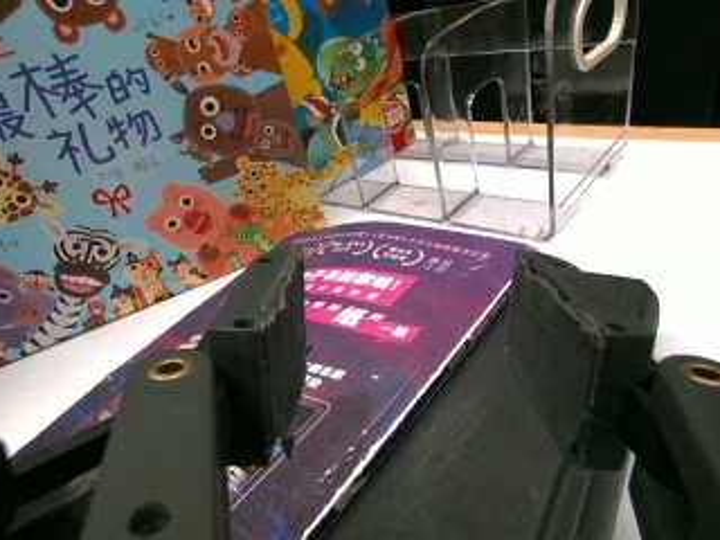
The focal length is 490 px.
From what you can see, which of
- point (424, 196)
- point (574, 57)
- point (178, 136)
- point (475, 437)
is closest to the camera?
point (475, 437)

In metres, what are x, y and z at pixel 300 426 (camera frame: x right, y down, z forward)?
(-0.021, 0.056, 0.175)

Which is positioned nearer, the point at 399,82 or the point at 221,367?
the point at 221,367

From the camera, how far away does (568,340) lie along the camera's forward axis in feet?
0.263

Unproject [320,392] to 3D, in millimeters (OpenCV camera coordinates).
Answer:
(-15, 47, 186)

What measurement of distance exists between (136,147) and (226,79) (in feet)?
0.237

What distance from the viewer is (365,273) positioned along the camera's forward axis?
0.244 m

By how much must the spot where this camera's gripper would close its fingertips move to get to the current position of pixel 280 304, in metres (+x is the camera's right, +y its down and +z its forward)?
(-0.024, 0.000, -0.027)

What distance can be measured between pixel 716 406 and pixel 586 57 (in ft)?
0.907

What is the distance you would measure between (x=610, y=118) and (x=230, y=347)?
34.5cm

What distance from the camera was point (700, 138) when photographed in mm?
378

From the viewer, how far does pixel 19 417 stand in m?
0.284

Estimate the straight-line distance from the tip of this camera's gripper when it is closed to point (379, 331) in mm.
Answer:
95

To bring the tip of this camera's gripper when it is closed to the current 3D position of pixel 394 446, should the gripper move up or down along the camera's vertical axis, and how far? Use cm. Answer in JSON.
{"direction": "down", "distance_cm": 5.3}

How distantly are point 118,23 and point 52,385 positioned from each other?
8.69 inches

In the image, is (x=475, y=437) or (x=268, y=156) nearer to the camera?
(x=475, y=437)

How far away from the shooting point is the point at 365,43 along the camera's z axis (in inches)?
17.21

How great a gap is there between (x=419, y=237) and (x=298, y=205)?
5.61 inches

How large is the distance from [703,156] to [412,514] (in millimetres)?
349

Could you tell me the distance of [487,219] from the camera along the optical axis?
1.128ft

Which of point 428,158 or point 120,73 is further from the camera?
point 428,158

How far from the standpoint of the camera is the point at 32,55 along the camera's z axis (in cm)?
27.3

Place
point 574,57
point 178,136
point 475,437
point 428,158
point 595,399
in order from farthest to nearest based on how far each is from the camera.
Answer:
point 428,158, point 178,136, point 574,57, point 475,437, point 595,399

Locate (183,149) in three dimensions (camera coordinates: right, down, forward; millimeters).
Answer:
(-117, -80, 325)

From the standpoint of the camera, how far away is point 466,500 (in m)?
0.143

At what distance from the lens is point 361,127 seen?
0.454 meters

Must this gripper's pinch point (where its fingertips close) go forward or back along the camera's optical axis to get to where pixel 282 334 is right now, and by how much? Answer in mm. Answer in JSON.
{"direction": "back", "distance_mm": 27}
